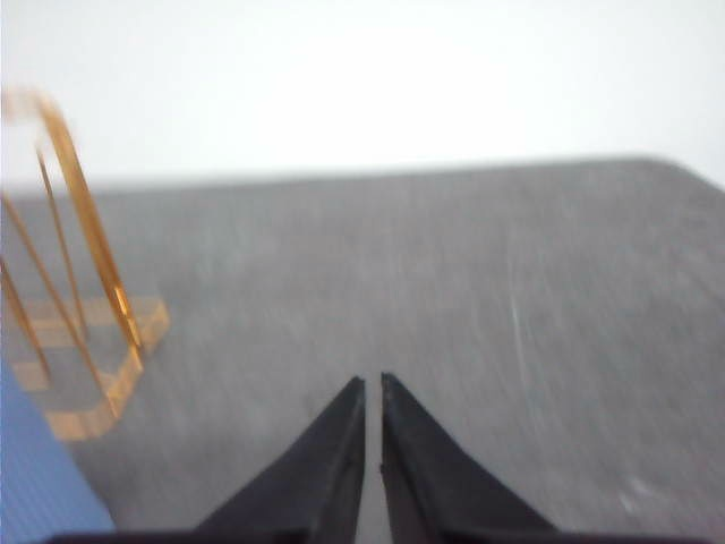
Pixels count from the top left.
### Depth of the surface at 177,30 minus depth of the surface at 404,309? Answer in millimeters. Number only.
226

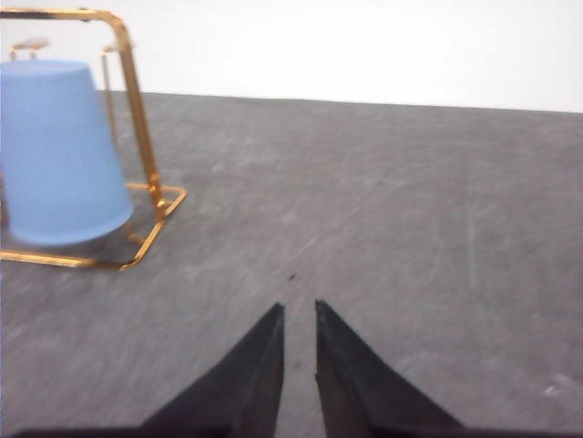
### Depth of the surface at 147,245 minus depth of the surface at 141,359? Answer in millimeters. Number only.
95

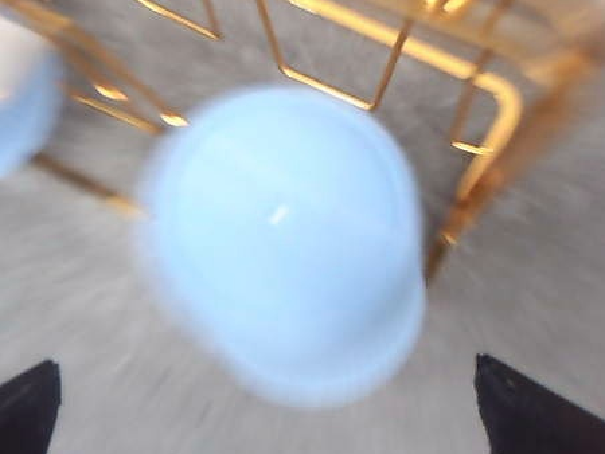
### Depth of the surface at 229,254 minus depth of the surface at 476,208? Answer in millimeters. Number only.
-142

